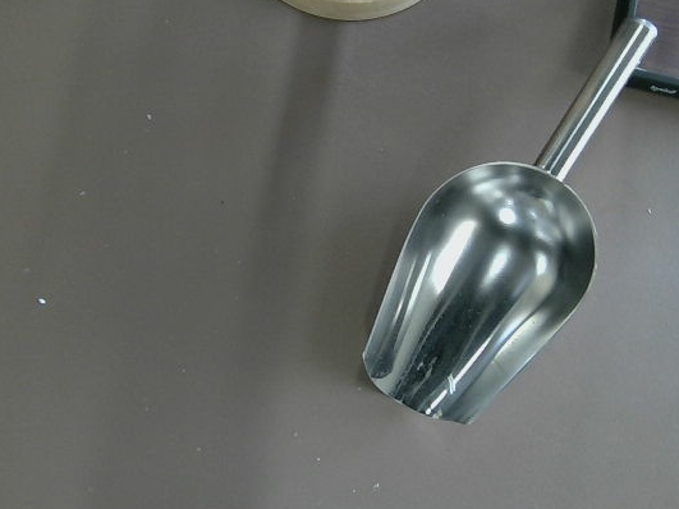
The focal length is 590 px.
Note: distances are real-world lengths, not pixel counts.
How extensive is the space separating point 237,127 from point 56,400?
0.18m

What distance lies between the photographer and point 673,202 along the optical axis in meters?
0.35

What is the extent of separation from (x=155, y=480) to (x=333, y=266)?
152mm

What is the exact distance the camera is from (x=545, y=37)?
1.155 feet

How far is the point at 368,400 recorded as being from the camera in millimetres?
336

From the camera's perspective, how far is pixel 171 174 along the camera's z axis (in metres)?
0.34

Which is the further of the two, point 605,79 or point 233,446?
point 233,446

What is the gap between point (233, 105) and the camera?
34.4 cm

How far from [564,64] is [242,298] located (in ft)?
0.78

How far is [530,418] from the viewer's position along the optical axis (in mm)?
338

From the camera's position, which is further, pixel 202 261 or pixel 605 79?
pixel 202 261

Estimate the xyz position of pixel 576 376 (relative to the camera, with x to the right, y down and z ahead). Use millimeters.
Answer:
(138, 71, 340)

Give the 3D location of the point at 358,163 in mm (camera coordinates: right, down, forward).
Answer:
(11, -53, 344)

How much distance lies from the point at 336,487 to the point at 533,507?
11.3cm

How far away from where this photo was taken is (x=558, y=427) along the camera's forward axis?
33.8 centimetres

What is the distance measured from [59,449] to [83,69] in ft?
0.70

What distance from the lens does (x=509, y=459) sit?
0.34 m

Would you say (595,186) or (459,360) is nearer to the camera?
(459,360)

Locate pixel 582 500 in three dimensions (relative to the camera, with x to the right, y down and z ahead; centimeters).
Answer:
(13.9, 14.1, 33.5)

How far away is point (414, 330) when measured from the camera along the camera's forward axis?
0.32 m
